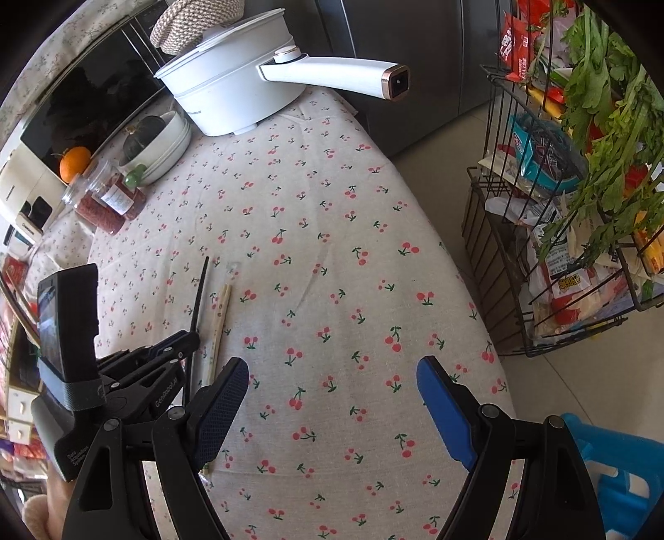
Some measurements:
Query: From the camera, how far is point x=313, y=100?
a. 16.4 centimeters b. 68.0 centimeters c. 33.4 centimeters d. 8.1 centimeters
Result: c
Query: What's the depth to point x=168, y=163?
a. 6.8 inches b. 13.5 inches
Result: b
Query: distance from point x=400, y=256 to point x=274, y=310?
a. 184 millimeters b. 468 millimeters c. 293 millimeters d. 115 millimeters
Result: d
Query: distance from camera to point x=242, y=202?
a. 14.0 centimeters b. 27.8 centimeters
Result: b
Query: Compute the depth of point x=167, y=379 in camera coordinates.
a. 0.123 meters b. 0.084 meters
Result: a
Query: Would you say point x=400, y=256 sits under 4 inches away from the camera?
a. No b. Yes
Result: a
